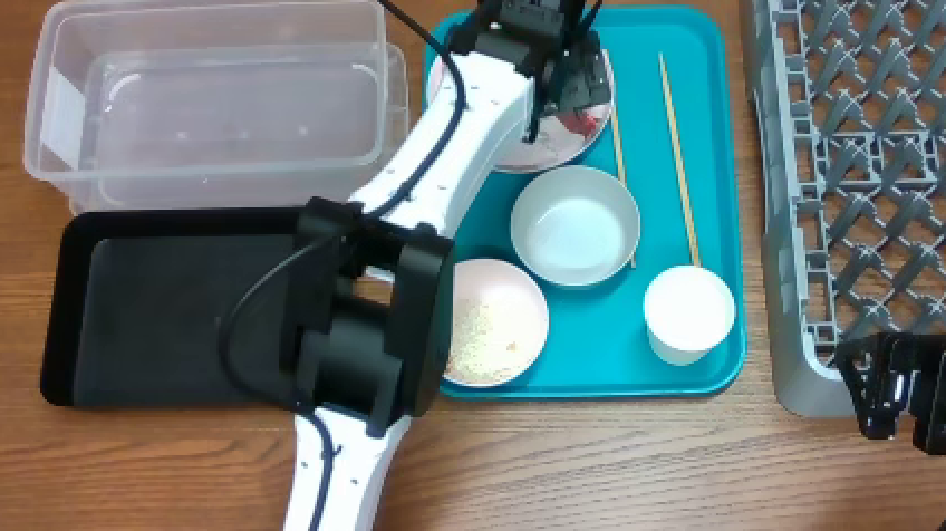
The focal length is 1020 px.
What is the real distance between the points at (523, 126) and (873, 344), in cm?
28.4
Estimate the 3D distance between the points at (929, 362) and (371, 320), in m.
0.328
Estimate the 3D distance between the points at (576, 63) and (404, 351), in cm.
40.3
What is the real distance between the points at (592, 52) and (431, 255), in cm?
41.3
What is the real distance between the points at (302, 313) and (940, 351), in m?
0.371
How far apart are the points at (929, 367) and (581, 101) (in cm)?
43.5
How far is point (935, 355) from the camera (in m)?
0.580
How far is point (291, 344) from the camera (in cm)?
61.2
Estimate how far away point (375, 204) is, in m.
0.599
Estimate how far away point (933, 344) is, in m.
0.587
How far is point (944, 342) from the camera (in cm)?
59.3
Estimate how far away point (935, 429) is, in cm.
58.9
